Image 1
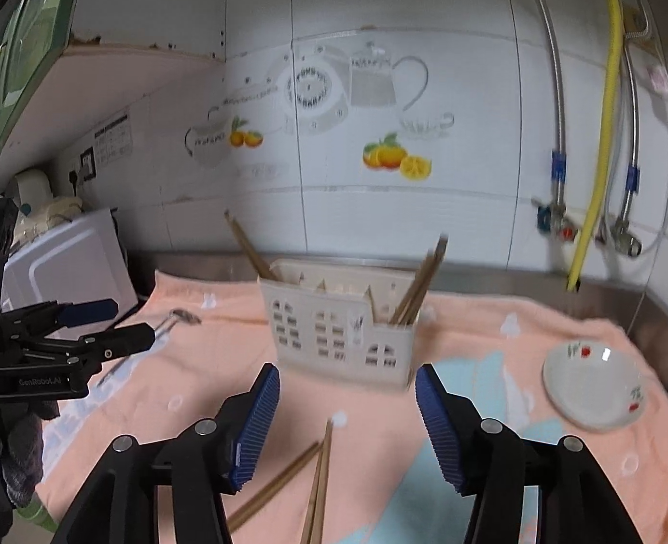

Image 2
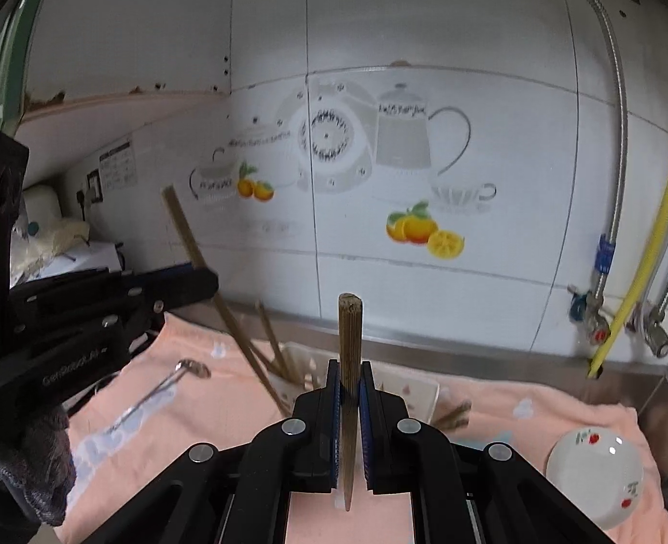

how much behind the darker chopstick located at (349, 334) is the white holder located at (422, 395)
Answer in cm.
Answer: 21.2cm.
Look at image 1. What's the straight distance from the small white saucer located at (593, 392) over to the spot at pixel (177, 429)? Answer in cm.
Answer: 57.5cm.
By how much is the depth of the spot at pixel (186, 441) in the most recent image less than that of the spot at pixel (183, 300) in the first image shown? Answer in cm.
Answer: 22.0cm.
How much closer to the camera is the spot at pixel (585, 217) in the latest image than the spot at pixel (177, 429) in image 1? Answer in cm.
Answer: 4.6cm.
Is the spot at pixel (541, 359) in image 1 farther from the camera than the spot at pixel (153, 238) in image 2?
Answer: No.
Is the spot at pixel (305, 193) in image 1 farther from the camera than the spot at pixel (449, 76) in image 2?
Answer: Yes.
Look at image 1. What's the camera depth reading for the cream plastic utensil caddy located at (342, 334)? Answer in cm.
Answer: 33.6cm.
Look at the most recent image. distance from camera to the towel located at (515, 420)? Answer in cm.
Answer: 35.8cm.
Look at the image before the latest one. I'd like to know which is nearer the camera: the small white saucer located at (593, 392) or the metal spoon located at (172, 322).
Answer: The small white saucer.
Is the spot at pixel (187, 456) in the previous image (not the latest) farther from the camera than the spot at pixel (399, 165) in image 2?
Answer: No.
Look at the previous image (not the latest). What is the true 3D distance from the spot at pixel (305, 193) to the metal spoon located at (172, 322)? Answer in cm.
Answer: 34.1cm.
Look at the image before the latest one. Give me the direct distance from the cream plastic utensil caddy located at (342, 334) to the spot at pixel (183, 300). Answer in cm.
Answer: 41.6cm.
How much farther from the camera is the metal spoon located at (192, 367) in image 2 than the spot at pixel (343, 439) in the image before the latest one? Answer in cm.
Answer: 18.7cm.
